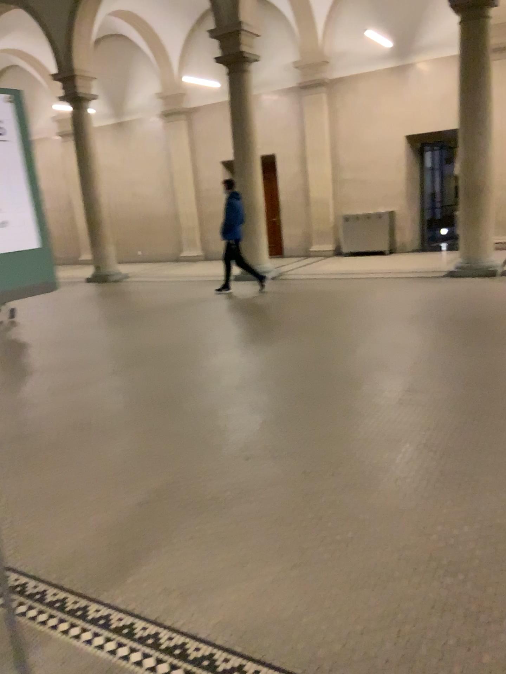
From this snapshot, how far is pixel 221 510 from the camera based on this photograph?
9.55 ft

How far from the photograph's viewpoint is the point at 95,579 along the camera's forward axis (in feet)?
8.07

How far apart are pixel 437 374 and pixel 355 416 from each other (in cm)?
105

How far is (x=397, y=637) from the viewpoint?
200cm

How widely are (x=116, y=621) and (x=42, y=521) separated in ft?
3.17

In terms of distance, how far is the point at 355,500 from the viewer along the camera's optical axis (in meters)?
2.90

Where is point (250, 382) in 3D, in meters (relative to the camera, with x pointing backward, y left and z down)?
(-4.86, 0.01, 0.45)

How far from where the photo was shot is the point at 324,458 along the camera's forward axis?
3393mm

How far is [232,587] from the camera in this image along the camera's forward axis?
2.33 metres

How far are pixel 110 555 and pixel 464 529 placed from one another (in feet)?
5.34

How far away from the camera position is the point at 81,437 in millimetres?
4043

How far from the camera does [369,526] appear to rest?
2662 mm

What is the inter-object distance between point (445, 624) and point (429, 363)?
10.1 feet

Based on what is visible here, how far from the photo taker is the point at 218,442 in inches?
148

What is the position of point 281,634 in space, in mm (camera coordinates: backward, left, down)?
(-2053, -110, 1111)

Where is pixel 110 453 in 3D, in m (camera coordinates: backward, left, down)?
(-3.74, 0.94, 0.82)

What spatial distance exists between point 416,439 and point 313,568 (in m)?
1.40
